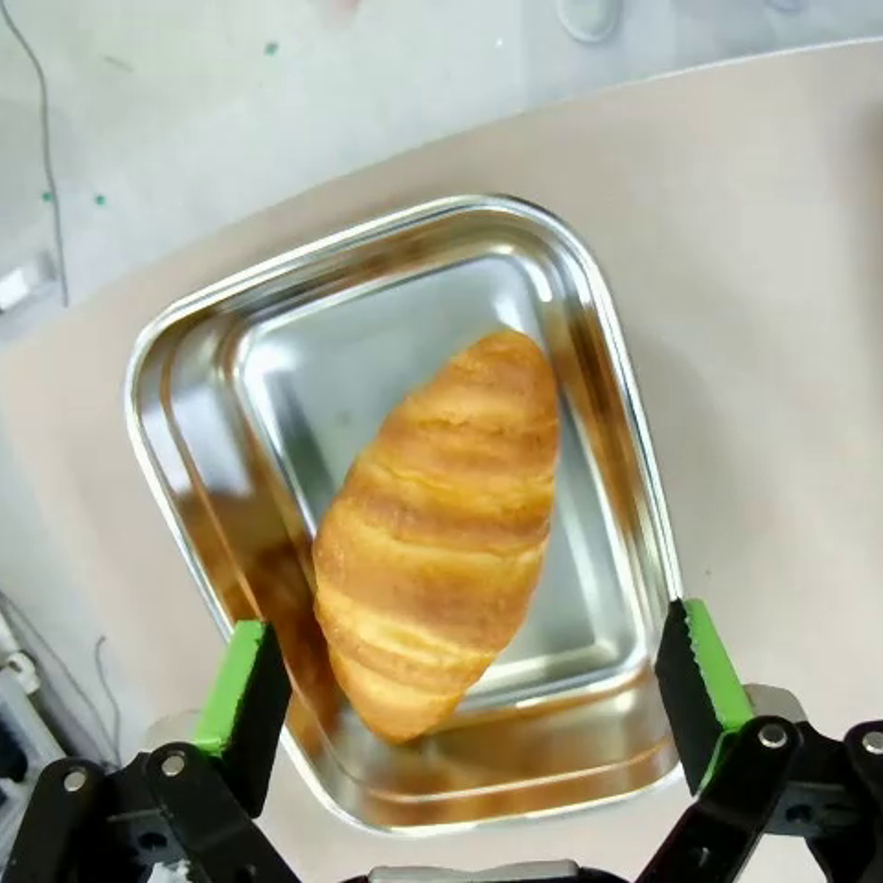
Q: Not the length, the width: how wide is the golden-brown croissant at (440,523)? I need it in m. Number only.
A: 0.062
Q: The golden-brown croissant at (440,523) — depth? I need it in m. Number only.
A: 0.176
